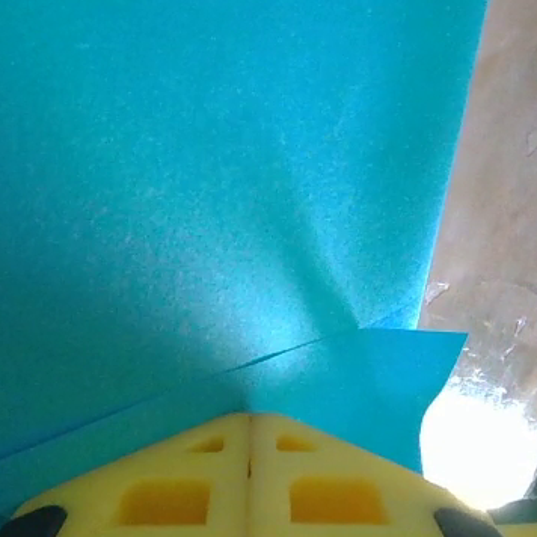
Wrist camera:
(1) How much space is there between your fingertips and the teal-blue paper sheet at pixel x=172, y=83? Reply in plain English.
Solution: Around 5.9 centimeters to the teal-blue paper sheet.
